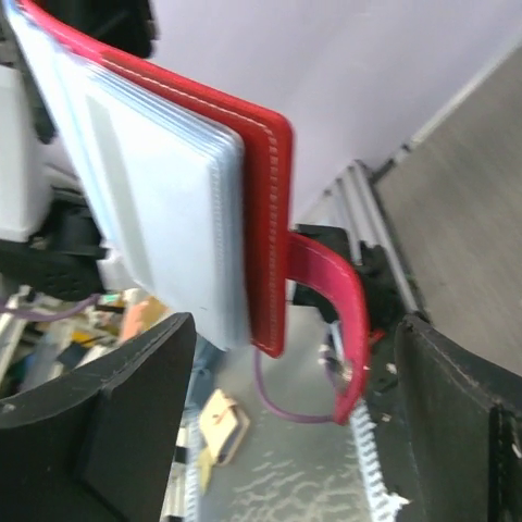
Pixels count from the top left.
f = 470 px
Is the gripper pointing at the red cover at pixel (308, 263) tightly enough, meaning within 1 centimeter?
no
